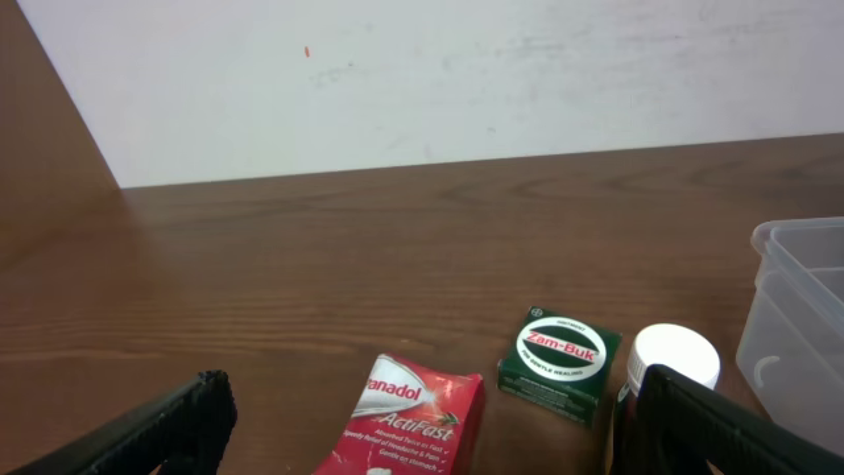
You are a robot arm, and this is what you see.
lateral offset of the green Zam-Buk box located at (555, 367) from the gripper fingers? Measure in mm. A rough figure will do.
right 83 mm
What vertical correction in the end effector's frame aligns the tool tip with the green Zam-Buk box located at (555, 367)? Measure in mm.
down 116 mm
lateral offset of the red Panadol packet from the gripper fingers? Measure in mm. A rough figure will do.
left 5 mm
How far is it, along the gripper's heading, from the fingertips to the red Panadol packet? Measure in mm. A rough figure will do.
90 mm
